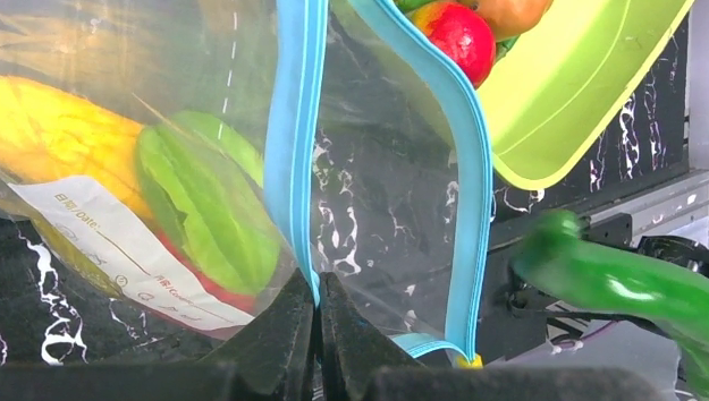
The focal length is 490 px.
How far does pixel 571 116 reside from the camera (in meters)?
0.460

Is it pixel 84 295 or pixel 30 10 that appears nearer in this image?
pixel 30 10

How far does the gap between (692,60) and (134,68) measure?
2.302 ft

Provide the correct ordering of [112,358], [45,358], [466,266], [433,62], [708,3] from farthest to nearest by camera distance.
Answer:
[708,3]
[112,358]
[45,358]
[466,266]
[433,62]

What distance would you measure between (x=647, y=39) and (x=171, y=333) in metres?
0.487

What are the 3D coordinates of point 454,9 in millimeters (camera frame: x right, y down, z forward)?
(71, -137, 361)

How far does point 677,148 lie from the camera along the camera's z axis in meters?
0.656

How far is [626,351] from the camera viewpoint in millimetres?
657

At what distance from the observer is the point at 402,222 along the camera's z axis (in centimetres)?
44.8

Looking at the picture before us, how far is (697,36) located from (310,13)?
744mm

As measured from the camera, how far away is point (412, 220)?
45.5 centimetres

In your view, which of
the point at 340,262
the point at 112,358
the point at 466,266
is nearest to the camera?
the point at 466,266

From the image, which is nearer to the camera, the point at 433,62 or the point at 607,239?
the point at 433,62

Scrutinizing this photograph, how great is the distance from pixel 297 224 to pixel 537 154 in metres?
0.369

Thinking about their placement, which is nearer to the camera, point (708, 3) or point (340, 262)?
point (340, 262)

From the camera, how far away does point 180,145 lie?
23.1 centimetres

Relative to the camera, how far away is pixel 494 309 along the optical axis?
0.516 meters

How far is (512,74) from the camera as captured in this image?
479mm

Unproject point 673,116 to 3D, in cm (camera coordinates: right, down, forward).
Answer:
(39.7, -10.5, 63.8)

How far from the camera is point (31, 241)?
293mm

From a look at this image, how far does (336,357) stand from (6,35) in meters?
0.304

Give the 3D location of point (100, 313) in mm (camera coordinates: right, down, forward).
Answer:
(-173, 77, 319)

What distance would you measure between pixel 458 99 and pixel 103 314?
28.1cm
